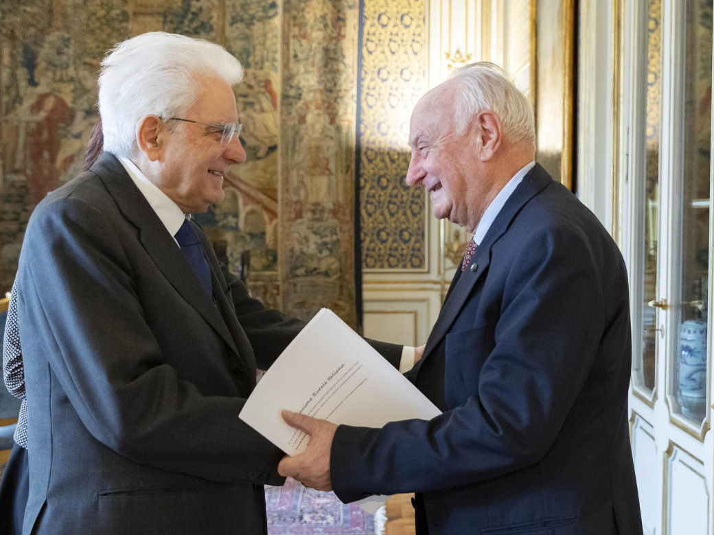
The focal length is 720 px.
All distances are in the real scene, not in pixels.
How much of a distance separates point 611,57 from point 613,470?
2.93 meters

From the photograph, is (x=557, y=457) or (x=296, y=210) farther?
(x=296, y=210)

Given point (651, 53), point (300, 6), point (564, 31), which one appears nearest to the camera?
point (651, 53)

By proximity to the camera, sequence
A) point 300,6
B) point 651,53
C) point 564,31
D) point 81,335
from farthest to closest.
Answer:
point 300,6
point 564,31
point 651,53
point 81,335

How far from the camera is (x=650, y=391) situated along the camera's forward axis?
136 inches

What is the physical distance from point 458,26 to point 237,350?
605 cm

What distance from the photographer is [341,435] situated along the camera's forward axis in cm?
153

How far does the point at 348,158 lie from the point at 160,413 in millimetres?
5944

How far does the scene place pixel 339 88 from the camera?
7.13 meters

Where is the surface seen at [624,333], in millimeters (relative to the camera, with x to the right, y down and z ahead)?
(555, 138, 1504)

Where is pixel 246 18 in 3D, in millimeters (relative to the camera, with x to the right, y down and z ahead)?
(-1107, -2498, 7184)

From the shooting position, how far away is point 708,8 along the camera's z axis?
2628mm

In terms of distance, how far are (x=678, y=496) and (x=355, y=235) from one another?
15.1 ft

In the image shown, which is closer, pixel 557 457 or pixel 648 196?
pixel 557 457

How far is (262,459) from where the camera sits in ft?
5.02

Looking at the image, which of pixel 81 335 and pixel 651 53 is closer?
pixel 81 335

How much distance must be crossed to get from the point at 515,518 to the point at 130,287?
91 cm

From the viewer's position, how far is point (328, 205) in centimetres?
719

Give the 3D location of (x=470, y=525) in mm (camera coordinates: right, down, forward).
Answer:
(236, 538, 1499)

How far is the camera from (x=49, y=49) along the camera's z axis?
23.2ft

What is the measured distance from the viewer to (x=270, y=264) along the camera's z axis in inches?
287

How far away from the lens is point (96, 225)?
1431mm

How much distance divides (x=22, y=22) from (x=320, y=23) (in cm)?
294
